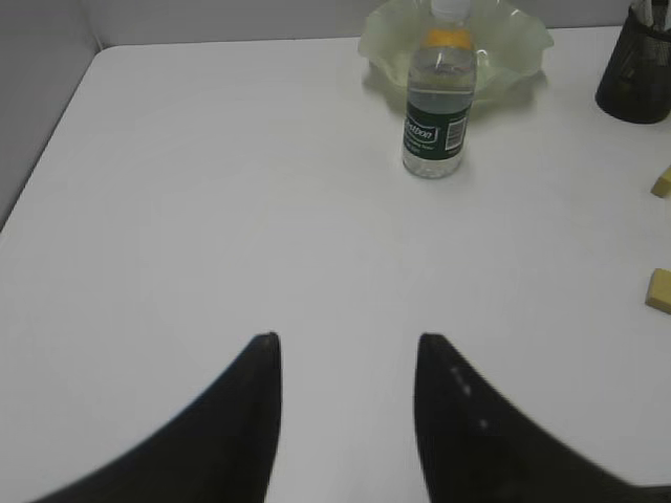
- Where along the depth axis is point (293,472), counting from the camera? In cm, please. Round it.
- 33 centimeters
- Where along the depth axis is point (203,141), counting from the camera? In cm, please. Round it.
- 55 centimeters
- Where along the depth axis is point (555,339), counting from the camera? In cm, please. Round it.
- 38 centimeters
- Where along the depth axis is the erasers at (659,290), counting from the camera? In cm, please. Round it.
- 40 centimeters
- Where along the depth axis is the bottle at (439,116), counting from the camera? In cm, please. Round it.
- 45 centimeters
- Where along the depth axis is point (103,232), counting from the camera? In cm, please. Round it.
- 47 centimeters
